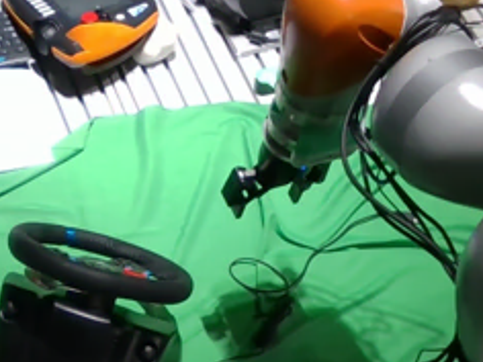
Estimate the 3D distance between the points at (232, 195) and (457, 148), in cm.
47.1
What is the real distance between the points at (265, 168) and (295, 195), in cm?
12.9
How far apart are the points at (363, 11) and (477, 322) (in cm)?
36.8
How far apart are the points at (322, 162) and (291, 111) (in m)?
0.182
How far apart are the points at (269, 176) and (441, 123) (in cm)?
42.3
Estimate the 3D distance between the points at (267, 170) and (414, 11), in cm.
29.7
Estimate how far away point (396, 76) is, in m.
0.880
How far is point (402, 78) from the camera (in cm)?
87.2
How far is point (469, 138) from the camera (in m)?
0.821
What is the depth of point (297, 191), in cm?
133.2
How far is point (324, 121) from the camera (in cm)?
109.6
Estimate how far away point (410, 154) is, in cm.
86.0
